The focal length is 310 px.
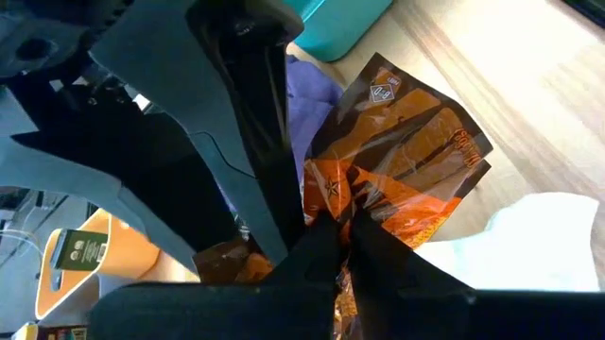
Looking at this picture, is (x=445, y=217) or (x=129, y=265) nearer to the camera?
(x=445, y=217)

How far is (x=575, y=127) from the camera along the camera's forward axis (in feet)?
0.674

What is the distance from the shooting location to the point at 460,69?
10.44 inches

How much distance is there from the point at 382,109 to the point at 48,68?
98mm

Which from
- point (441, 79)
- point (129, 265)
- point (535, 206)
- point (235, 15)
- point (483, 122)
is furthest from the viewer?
point (129, 265)

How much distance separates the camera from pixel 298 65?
306 millimetres

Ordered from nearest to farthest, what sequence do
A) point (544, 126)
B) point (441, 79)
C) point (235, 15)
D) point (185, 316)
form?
point (185, 316)
point (235, 15)
point (544, 126)
point (441, 79)

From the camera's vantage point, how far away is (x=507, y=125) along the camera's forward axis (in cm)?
23.0

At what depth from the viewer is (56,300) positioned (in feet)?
1.522

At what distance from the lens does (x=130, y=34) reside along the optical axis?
60 millimetres

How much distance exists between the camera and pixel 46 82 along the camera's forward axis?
83mm

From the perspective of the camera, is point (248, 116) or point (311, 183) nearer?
point (248, 116)

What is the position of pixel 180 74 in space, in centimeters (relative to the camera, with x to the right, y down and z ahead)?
(-2.7, -2.2, 6.6)

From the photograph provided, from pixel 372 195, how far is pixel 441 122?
3.4 cm

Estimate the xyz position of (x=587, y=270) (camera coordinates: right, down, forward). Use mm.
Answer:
(168, 58, 181)

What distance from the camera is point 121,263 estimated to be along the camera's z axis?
392 millimetres

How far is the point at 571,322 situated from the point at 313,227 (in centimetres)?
6.2

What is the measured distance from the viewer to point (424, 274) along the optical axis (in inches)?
2.47

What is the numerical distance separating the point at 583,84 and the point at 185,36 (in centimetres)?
26.6

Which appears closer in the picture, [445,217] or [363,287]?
[363,287]

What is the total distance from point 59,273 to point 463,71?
63.2cm

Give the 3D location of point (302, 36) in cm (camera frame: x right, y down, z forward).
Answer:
(-0.3, -13.5, 30.1)

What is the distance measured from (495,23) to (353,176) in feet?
0.831
